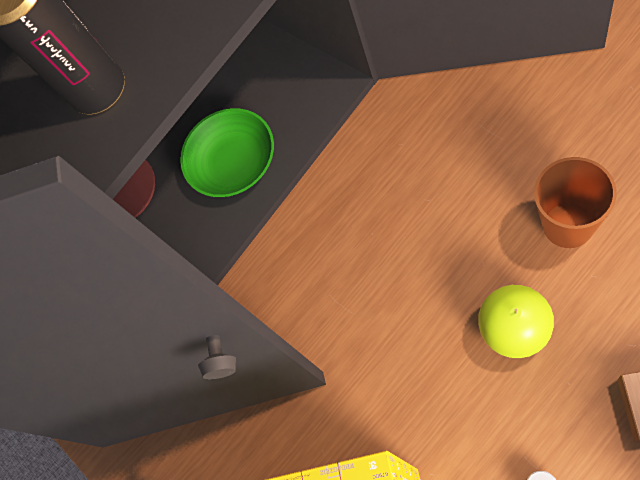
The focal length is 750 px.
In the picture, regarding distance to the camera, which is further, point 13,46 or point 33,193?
point 13,46

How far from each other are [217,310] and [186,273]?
6.5 centimetres

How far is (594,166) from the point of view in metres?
0.711

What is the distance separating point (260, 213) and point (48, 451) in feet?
3.807

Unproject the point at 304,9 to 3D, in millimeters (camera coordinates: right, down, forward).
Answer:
(-17, -257, 839)

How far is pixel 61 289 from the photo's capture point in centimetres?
41.7

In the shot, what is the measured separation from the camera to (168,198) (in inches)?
34.99

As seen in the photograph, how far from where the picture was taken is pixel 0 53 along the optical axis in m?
0.693

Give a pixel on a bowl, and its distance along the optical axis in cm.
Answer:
(227,152), 88.7 cm

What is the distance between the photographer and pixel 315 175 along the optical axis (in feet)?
2.853

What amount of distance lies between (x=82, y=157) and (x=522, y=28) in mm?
477

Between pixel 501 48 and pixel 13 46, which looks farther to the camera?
pixel 501 48

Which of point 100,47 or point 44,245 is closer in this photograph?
point 44,245

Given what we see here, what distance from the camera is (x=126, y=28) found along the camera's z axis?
2.191 feet

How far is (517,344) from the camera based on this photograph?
698mm

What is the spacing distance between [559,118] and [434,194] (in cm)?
16.0

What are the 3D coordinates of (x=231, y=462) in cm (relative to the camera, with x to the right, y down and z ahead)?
(-9.1, 23.0, 77.6)

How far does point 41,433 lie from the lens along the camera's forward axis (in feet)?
2.286
